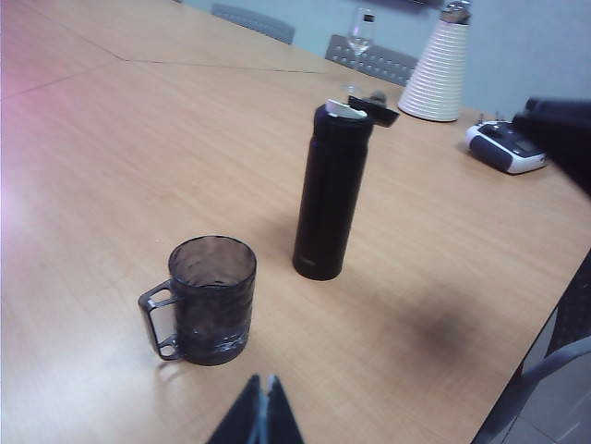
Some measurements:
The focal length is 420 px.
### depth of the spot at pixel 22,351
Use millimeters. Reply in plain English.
The distance between the lens and the spot at pixel 22,351 is 380 mm.

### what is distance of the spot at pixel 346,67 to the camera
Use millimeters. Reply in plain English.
Relative to the camera, the spot at pixel 346,67 sits at a depth of 1539 mm.

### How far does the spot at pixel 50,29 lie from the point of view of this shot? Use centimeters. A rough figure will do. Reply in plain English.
From the lens, the spot at pixel 50,29 is about 134 cm away.

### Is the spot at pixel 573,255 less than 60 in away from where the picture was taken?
yes

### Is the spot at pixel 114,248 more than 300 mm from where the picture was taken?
yes

